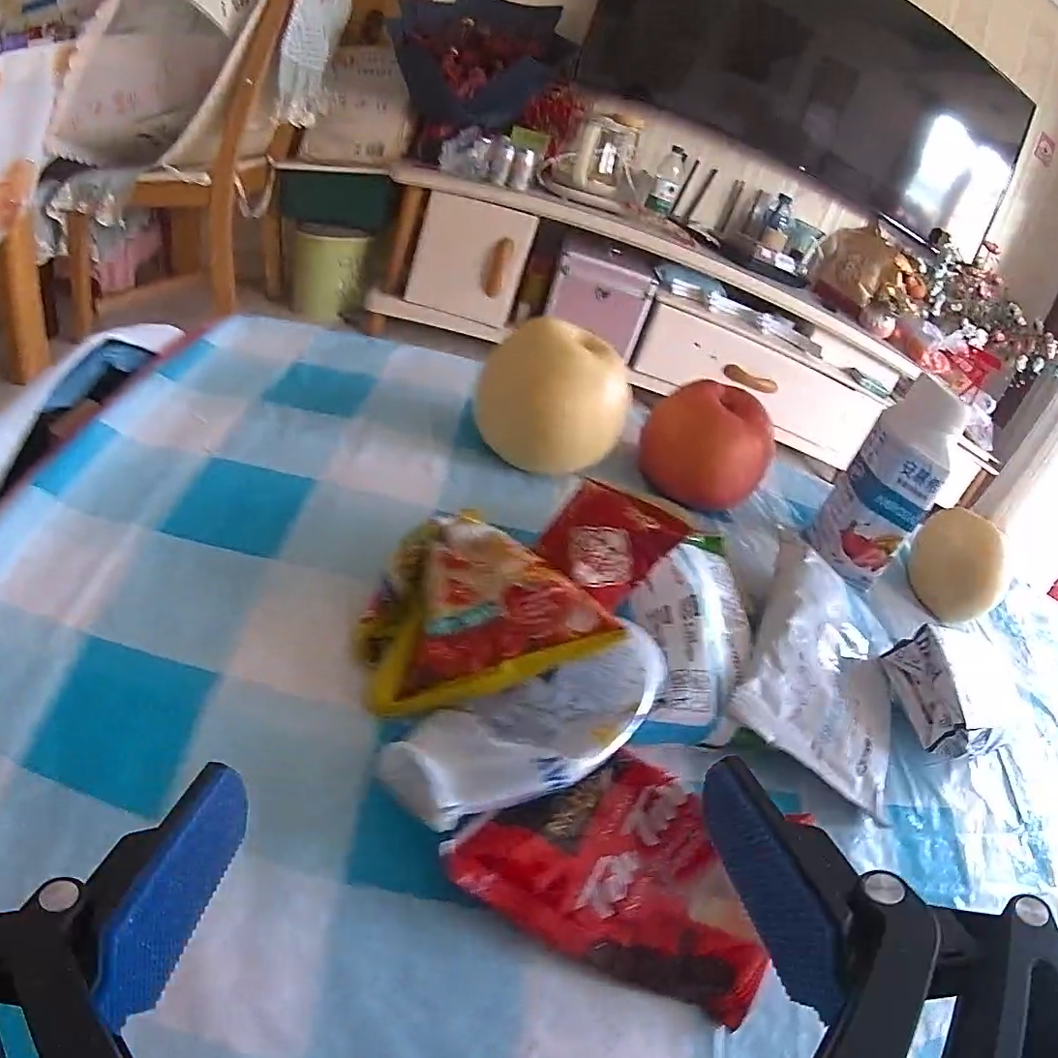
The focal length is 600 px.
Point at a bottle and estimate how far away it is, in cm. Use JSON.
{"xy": [897, 471], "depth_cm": 26.6}
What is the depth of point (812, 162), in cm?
104.9
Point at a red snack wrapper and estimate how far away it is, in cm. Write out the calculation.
Position in the image: (607, 537)
Edges: (568, 501), (651, 568)
Size in the image = √((651 − 568)² + (568 − 501)²) = 107 px
Real size ≈ 4.1 cm
Distance from the camera = focal length × real size ÷ size in the image = 600 × 4.1 ÷ 107 = 23.0 cm
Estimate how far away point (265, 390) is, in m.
0.310
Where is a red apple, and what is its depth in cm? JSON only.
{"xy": [709, 445], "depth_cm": 29.3}
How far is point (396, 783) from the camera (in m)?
0.160
